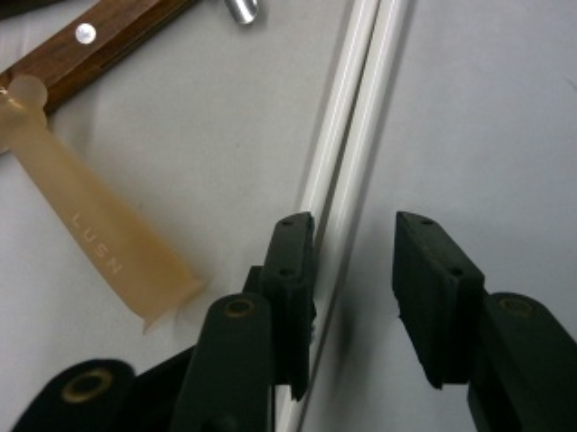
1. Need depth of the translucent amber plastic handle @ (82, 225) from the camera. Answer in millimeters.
Around 110 millimeters.
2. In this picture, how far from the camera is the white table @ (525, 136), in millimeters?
Around 107 millimeters.
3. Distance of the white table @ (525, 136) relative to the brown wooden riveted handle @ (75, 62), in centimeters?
~13.4 centimeters
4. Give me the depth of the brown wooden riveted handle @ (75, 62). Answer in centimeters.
12.2 centimeters.
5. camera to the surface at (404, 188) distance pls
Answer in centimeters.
About 11.2 centimeters from the camera.
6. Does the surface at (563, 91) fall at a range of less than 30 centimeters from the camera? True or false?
True.
